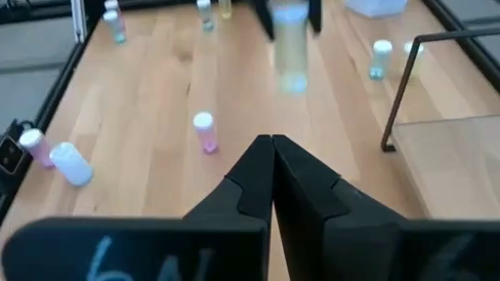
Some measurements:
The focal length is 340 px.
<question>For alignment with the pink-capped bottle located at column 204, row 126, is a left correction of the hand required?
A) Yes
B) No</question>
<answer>A</answer>
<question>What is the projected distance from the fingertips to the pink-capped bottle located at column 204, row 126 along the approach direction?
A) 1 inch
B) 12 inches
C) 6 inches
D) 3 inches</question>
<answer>B</answer>
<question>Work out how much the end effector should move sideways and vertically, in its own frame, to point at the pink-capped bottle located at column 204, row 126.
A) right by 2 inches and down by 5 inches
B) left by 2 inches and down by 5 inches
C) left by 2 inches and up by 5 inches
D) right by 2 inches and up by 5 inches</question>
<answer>B</answer>
